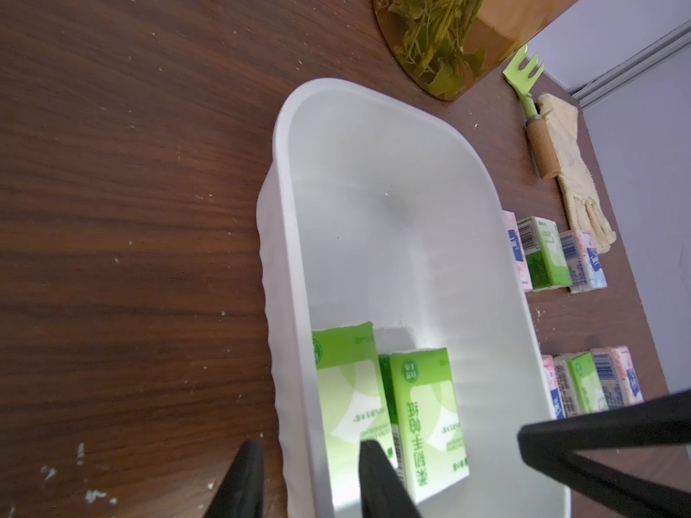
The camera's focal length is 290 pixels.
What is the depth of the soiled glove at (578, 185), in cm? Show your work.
True size ≈ 25.0 cm
Opposite edges: (551, 95), (599, 253)
Size in the image = √((599 − 551)² + (253 − 95)²) = 165 px
Distance = focal length × true size ÷ size in the image = 290 × 25.0 ÷ 165 = 43.9 cm
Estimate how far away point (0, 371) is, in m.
0.11
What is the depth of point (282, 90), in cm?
21.3
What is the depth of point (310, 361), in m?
0.11
